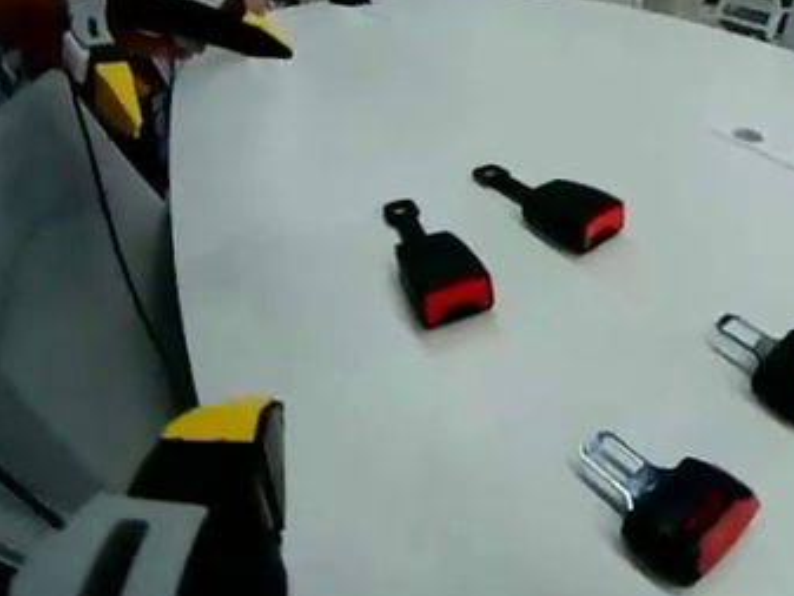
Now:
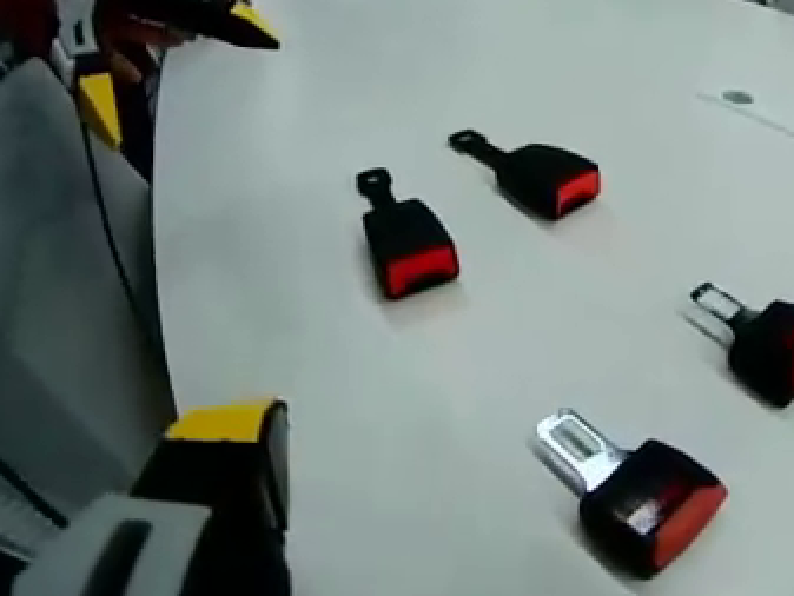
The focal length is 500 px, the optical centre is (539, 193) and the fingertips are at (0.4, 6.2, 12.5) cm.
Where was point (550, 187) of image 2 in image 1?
[577, 222]
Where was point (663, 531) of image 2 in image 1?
[704, 541]
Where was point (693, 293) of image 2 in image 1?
[718, 322]
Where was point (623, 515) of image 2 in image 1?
[664, 528]
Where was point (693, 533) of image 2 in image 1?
[730, 543]
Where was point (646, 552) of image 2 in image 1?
[690, 561]
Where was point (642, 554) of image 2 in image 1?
[684, 563]
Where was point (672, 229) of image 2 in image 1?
[693, 261]
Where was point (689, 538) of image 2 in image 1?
[726, 547]
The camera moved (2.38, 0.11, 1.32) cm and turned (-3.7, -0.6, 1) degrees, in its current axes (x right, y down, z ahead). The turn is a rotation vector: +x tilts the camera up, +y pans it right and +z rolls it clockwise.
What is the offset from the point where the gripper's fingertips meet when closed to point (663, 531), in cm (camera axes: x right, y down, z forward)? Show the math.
Match in image 1: (704, 541)
Lens distortion: too large to triangulate
Estimated depth ≈ 15.3 cm
Right of the camera ≈ 4.7 cm
Down from the camera ≈ 12.7 cm
Offset = (right, down, depth) − fingertips = (4.7, 12.7, 15.3) − (0.4, 6.2, 12.5) = (4.3, 6.5, 2.8) cm
If I closed now, would that point be between the fingertips? no
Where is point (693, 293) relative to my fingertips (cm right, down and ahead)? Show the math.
Match in image 1: (718, 322)
Lens distortion: too large to triangulate
Estimated depth ≈ 28.1 cm
Right of the camera ≈ 9.1 cm
Down from the camera ≈ 5.9 cm
Offset = (right, down, depth) − fingertips = (9.1, 5.9, 28.1) − (0.4, 6.2, 12.5) = (8.7, -0.3, 15.6) cm
If I closed now, would that point be between the fingertips? no
